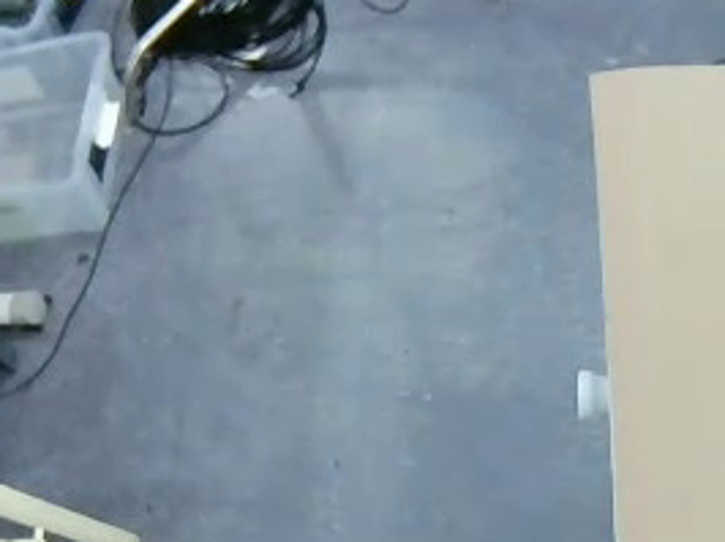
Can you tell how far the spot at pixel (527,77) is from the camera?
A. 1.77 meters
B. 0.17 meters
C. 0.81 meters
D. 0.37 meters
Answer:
A
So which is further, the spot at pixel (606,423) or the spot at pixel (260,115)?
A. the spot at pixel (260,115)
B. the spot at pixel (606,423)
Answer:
A
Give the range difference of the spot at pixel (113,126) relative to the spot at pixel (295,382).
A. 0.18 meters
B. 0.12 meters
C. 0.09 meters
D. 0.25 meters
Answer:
D
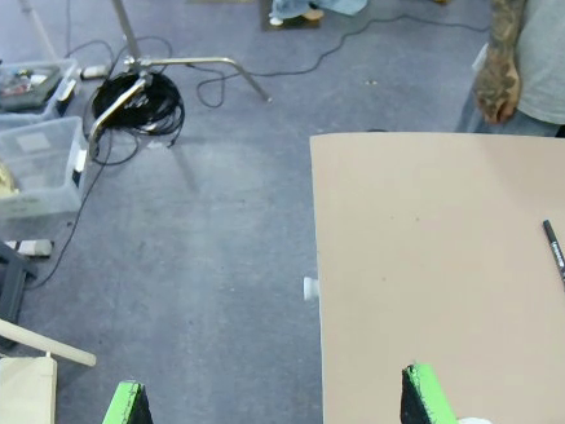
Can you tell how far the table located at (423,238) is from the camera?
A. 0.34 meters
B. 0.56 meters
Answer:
B
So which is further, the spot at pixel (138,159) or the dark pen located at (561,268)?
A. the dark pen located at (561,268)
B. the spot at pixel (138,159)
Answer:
B
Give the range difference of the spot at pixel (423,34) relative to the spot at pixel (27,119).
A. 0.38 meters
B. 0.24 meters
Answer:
A
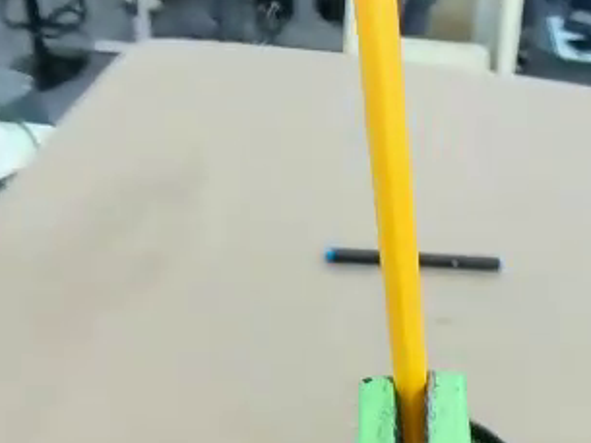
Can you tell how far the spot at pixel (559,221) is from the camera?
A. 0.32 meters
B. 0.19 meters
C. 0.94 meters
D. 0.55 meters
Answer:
D
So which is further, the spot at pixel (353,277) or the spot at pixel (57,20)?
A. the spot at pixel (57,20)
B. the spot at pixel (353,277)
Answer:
A
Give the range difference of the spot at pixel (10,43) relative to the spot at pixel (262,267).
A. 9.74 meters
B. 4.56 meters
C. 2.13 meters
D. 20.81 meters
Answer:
C
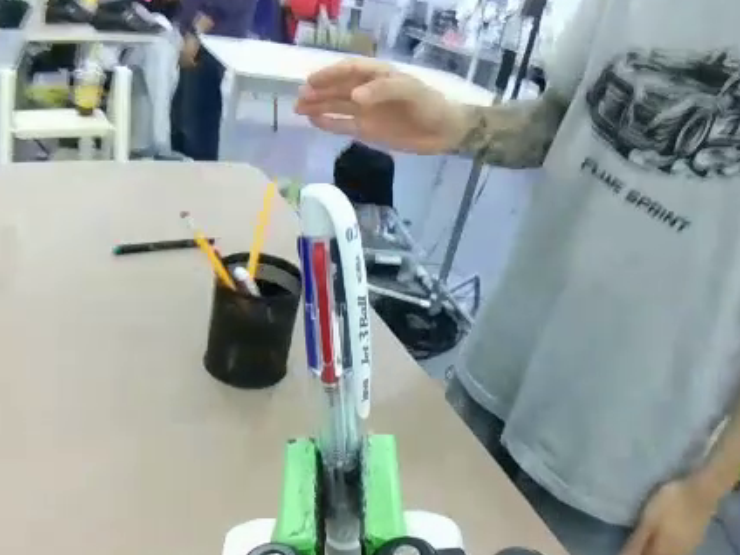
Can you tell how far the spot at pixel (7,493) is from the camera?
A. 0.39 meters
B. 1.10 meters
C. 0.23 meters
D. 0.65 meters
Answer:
A
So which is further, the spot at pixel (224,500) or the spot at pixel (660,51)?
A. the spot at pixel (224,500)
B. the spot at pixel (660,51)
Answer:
B
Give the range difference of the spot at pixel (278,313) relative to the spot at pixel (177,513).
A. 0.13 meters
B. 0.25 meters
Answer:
A
